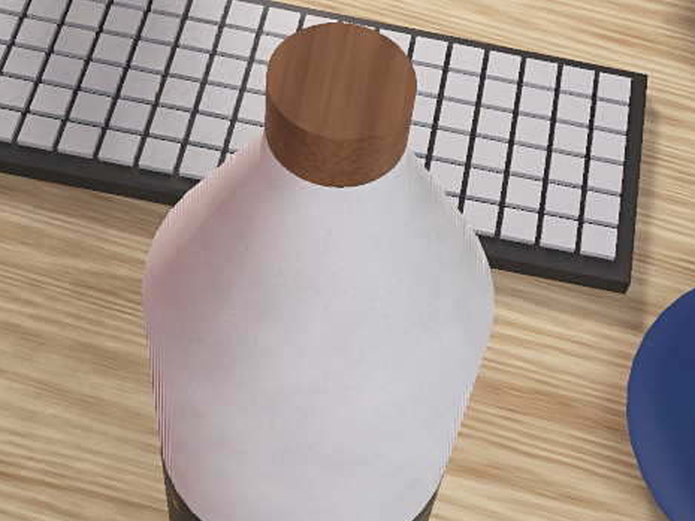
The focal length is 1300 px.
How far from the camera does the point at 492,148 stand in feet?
2.063

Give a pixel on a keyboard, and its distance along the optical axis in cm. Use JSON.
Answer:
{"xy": [196, 96], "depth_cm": 63.4}

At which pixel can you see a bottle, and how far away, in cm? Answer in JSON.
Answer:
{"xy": [311, 367], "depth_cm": 29.1}

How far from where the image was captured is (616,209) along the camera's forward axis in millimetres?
614

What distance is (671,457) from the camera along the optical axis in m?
0.551

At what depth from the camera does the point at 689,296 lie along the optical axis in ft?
1.939

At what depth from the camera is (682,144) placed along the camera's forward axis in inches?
26.04

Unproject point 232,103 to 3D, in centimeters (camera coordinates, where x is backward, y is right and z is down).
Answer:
(-63.2, -5.5, -7.5)

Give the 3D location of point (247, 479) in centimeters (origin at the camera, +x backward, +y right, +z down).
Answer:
(-32.6, -2.5, 5.5)

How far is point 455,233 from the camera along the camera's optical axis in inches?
12.04

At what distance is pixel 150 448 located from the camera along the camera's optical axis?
0.549 m

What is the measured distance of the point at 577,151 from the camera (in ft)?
2.073
